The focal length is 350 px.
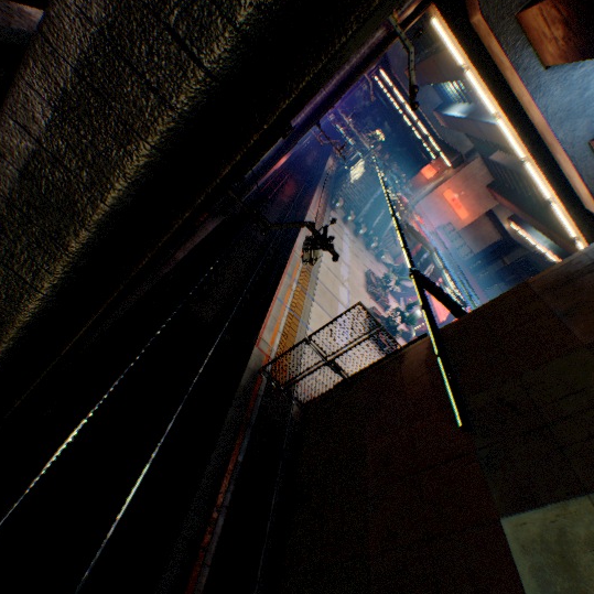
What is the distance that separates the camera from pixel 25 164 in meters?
3.35

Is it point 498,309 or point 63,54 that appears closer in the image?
point 63,54

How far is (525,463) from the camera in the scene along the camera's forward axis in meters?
7.11

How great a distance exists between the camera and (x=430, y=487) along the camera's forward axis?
812 centimetres

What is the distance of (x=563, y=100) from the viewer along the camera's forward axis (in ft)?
44.0

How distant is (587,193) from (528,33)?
660 cm

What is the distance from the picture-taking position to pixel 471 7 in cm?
1303

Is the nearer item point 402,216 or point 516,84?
point 516,84

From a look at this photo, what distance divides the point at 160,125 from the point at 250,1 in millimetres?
1159

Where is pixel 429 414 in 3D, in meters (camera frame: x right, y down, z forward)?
(3.58, 3.22, 9.66)

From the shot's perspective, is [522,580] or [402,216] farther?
[402,216]

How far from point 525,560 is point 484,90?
16.4 metres

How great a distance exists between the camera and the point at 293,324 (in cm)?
1786

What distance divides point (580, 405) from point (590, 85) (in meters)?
12.4

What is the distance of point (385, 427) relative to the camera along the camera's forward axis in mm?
10483

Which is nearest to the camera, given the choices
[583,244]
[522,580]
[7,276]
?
[7,276]

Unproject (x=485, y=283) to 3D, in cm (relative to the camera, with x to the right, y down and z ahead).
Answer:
(3456, -231, 6605)

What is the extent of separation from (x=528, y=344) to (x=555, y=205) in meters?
11.5

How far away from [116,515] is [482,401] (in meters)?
9.29

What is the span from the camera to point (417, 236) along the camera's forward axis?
1932cm

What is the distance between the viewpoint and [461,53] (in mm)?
14494

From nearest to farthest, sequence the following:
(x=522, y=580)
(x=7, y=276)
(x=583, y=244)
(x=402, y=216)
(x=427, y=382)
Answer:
(x=7, y=276) < (x=522, y=580) < (x=427, y=382) < (x=583, y=244) < (x=402, y=216)

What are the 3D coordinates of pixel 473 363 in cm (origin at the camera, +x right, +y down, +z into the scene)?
(487, 185, 991)
